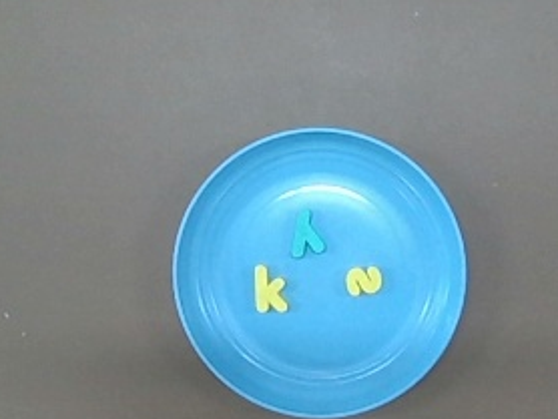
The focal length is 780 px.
Input: Can you tell how far the spot at <21, 183> is from the camera?
Output: 56.2 centimetres
Input: please estimate depth for the spot at <41, 255>
Output: 56.3 centimetres
Input: Tell me the distance between the camera and the spot at <424, 313>.
Output: 53.2 centimetres
Input: Can you estimate how far the spot at <366, 329> is from the spot at <99, 213>?
Output: 20.6 centimetres
Input: Find the depth of the spot at <99, 213>.
Output: 55.9 centimetres
